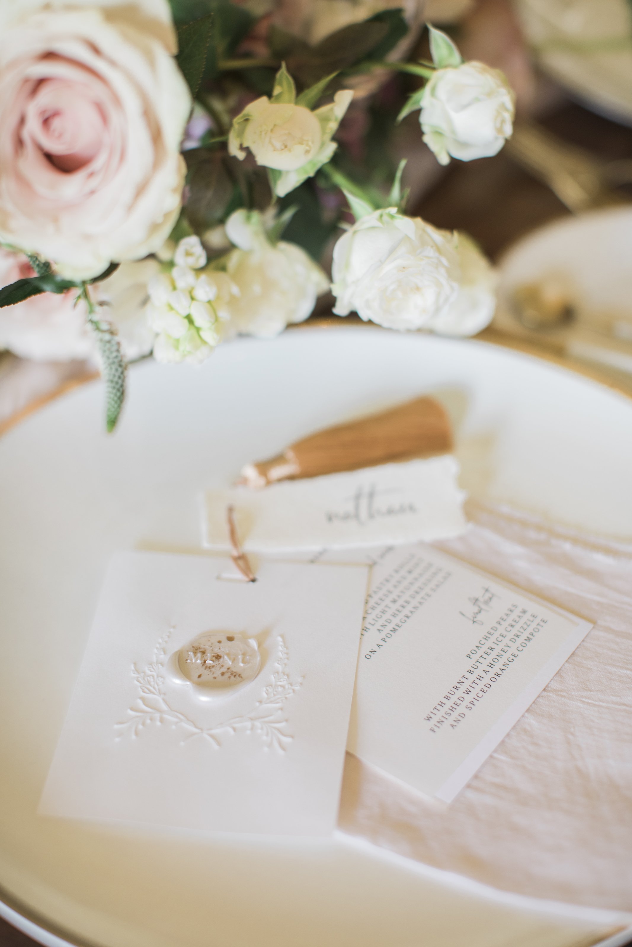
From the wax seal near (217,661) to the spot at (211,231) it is 6.5 inches.
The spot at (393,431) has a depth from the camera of 15.4 inches.
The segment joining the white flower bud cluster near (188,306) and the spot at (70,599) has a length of 4.5 inches.
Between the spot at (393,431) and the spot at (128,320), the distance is 4.7 inches.
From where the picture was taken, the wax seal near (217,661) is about 12.2 inches away.
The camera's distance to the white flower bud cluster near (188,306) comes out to 12.7 inches.
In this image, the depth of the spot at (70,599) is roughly 13.3 inches.
